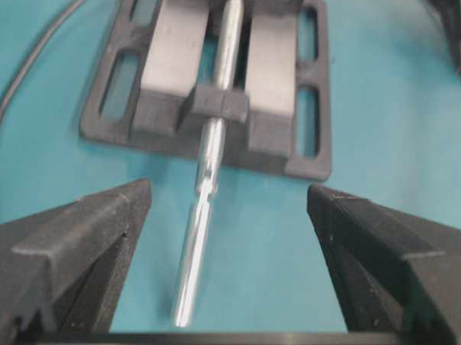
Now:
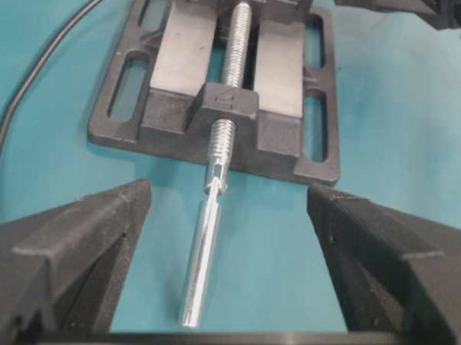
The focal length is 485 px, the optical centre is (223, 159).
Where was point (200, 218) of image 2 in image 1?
[191, 219]
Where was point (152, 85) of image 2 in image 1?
[142, 85]
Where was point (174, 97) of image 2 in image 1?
[165, 97]
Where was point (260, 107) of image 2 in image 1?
[251, 106]
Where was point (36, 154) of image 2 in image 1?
[28, 153]
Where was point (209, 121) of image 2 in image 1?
[200, 122]
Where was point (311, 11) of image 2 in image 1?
[304, 3]
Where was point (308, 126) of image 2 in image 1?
[300, 120]
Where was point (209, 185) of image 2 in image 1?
[200, 186]
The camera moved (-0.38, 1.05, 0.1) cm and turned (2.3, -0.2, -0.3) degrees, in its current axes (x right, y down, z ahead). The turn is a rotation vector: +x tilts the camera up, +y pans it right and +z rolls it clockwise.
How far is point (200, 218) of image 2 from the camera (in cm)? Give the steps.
Match in image 1: (191, 219)
Lens distortion: small
Corrected for the turn = (191, 219) rotated by (-2.3, 0.2, 0.3) degrees = (192, 239)
Parallax in y = 239 - 218 = 21 px
Pixels from centre = 239 - 159 = 80 px
Depth = (focal length * move down - pixels from centre * move ahead) / parallax = (485 * 1.05 - 80 * 0.1) / 21 = (509.25 - 8) / 21 = 501.25 / 21 = 23.9 cm
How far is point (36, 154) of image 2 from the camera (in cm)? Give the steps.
Match in image 1: (28, 153)
Lens distortion: small
Corrected for the turn = (28, 153) rotated by (-2.3, 0.2, 0.3) degrees = (30, 171)
Parallax in y = 171 - 154 = 17 px
Pixels from centre = 171 - 159 = 12 px
Depth = (focal length * move down - pixels from centre * move ahead) / parallax = (485 * 1.05 - 12 * 0.1) / 17 = (509.25 - 1.2) / 17 = 508.05 / 17 = 29.9 cm
